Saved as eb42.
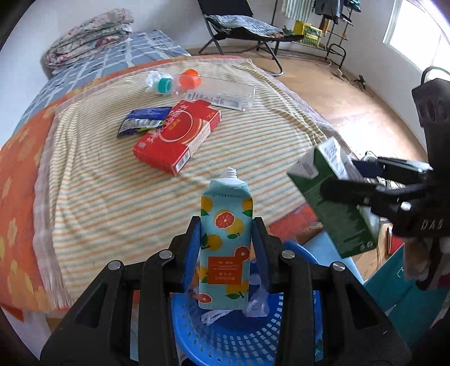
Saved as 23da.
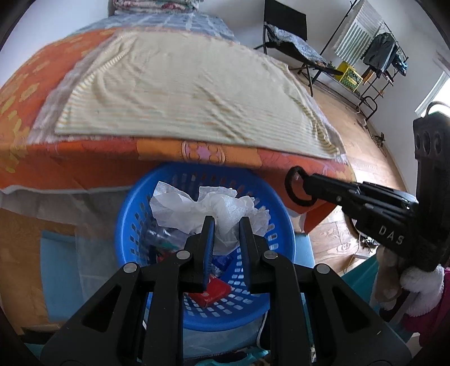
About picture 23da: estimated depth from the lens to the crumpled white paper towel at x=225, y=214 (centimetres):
12
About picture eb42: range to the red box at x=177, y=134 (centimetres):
23
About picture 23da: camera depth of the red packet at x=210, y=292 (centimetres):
24
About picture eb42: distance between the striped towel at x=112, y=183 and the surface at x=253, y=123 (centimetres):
26
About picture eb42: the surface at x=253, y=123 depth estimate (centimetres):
31
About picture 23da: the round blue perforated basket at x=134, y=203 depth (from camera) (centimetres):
20
